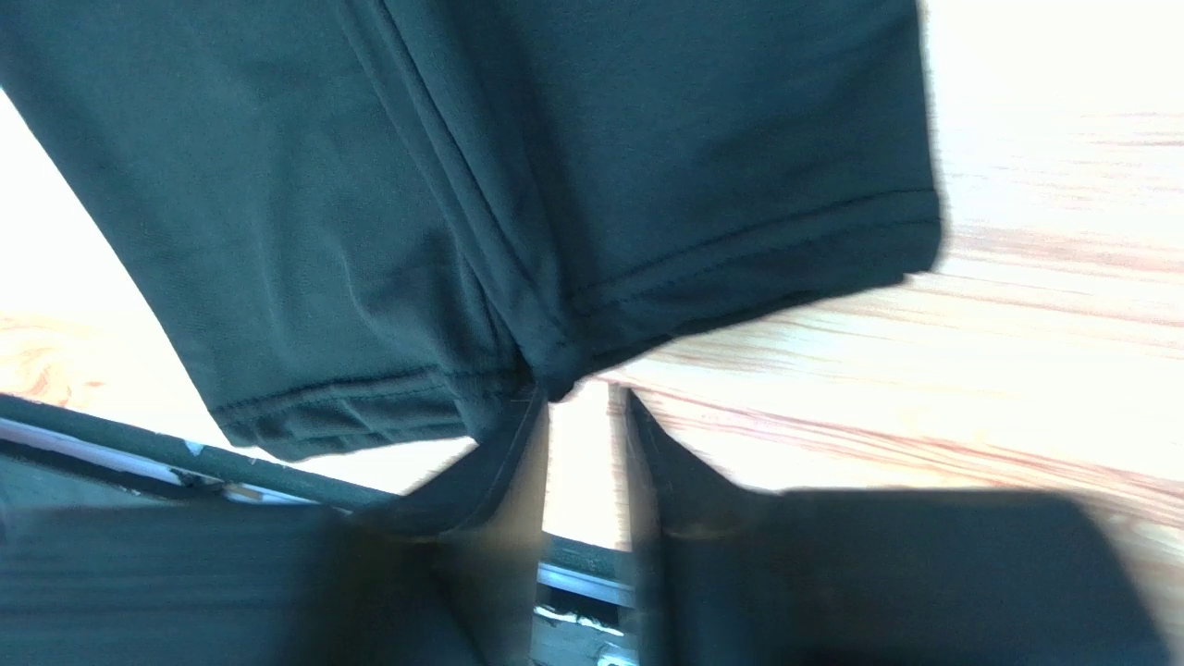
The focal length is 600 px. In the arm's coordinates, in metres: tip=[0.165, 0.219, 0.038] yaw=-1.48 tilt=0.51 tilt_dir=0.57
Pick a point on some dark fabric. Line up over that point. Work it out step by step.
Dark fabric: pixel (433, 197)
Where the gripper would land: (598, 367)
Error right in the image ≈ -0.044 m
Error up in the image ≈ 0.044 m
Image right, in the arm's axes = (cos(yaw), sin(yaw)) = (cos(-1.48), sin(-1.48)) = (0.091, -0.996)
Image up, in the arm's axes = (-sin(yaw), cos(yaw)) = (0.996, 0.091)
Move = error right × image right + error up × image up = -0.044 × (0.091, -0.996) + 0.044 × (0.996, 0.091) = (0.040, 0.048) m
New position = tip + move = (0.165, 0.219) + (0.040, 0.048) = (0.205, 0.267) m
Length of the move = √(0.040² + 0.048²) = 0.062 m
Lined up before moving (within 0.02 m)? 0.062 ≥ 0.02, so no
